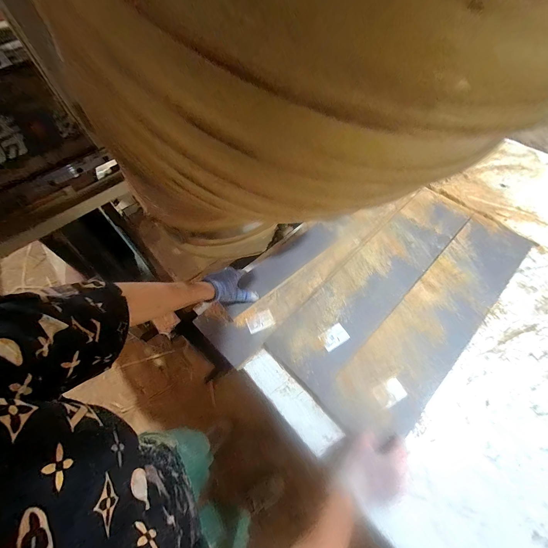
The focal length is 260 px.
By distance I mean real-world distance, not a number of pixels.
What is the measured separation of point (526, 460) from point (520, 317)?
0.29 metres

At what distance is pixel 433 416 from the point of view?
506 mm

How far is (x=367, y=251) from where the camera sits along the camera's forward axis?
0.69 m

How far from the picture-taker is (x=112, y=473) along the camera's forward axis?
25.8 cm

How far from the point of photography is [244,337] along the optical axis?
599mm

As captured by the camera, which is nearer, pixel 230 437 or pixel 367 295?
pixel 367 295

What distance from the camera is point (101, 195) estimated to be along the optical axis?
648 millimetres

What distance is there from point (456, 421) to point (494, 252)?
438mm

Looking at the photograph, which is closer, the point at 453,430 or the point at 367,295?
the point at 453,430

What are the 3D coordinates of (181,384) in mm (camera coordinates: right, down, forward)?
(-485, 579, 1377)

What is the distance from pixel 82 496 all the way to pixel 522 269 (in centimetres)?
92.3

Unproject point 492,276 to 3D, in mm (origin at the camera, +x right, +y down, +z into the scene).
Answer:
(528, 5, 638)

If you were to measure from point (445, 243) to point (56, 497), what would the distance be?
834 mm

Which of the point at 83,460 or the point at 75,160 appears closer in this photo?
the point at 83,460

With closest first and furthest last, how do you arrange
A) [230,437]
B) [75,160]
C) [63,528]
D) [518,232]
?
[63,528]
[75,160]
[518,232]
[230,437]

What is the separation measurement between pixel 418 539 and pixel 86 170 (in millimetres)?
994

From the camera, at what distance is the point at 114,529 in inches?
9.21

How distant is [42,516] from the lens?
19.7 centimetres

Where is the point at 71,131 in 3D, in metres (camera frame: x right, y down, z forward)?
(-0.459, -0.322, 0.598)

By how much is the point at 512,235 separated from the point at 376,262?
0.38m

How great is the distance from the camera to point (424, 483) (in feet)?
1.51

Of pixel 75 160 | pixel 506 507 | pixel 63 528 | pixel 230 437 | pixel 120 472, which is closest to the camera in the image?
pixel 63 528

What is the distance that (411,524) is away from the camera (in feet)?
1.41
